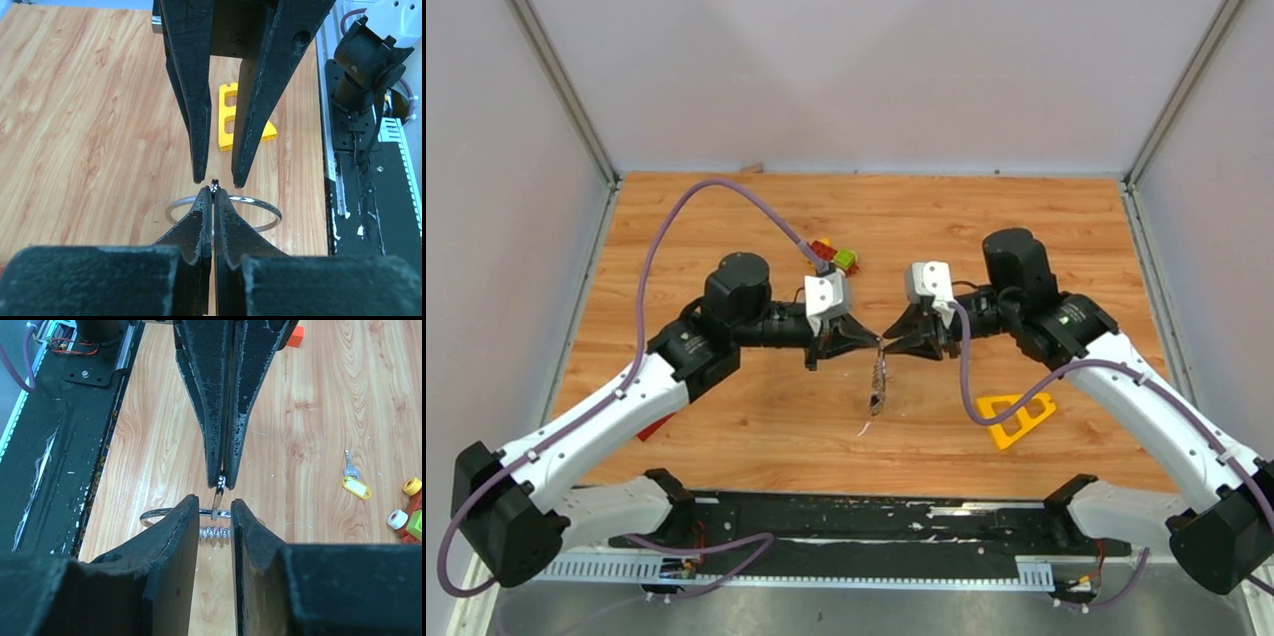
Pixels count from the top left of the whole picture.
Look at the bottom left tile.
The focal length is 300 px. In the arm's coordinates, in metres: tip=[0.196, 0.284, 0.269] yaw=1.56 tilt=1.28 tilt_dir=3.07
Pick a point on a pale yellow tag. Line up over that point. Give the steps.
Pale yellow tag: pixel (355, 484)
Going straight down, the gripper lands at: (185, 558)
Error right in the picture ~ 0.247 m
Error up in the picture ~ 0.109 m
Picture right, in the arm's axes = (cos(yaw), sin(yaw)) = (cos(1.56), sin(1.56)) = (0.011, 1.000)
Picture up, in the arm's axes = (-sin(yaw), cos(yaw)) = (-1.000, 0.011)
Move = error right * picture right + error up * picture up = 0.247 * (0.011, 1.000) + 0.109 * (-1.000, 0.011) = (-0.106, 0.248) m
Target = tip + move = (0.196, 0.284) + (-0.106, 0.248) = (0.090, 0.532) m
Distance to move = sqrt((-0.106)**2 + 0.248**2) = 0.270 m
Lined up to begin with (within 0.02 m)? 0.270 >= 0.02, so no
